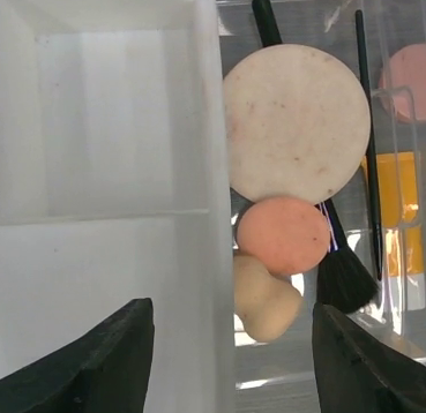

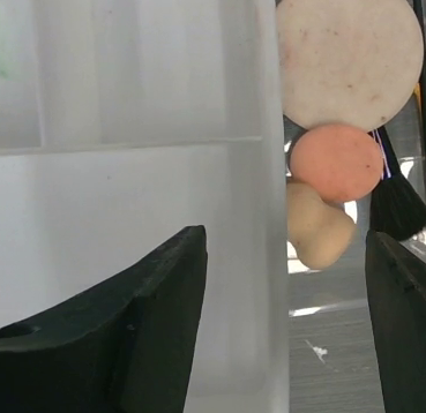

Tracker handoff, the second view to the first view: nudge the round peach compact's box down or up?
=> down
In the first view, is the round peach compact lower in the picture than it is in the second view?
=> yes
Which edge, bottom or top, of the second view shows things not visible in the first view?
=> bottom
